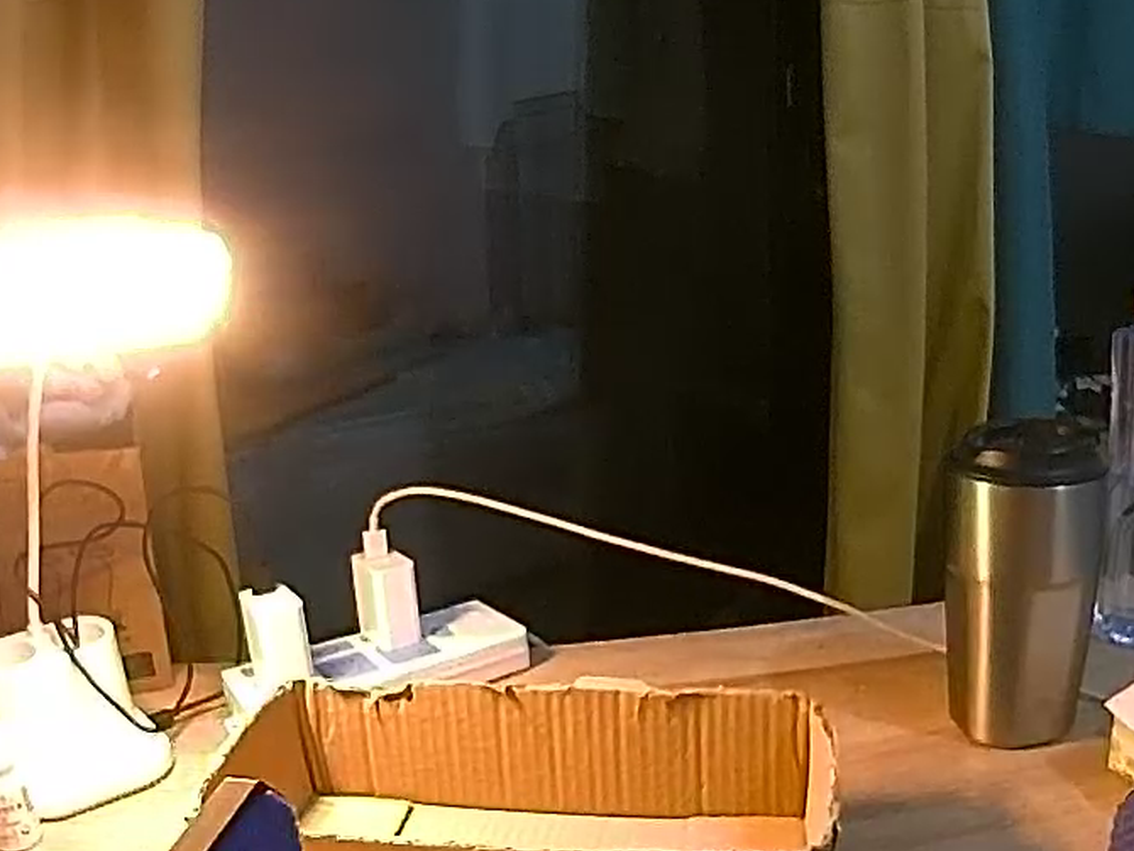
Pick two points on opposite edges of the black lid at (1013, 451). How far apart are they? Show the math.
Physical span ≈ 7.9 cm
Endpoints: (953, 451), (1106, 451)
Span in the image = 1106 - 953 = 153 px
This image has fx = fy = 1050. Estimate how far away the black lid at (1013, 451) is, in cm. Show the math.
Distance = focal length * physical span / span in the image = 1050 * 7.9 / 153 = 54.2 cm
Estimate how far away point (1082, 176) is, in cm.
148.8
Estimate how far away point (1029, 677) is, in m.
0.520
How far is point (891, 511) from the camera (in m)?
1.135
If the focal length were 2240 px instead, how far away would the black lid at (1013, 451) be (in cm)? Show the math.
Distance = focal length * physical span / span in the image = 2240 * 7.9 / 153 = 115.7 cm
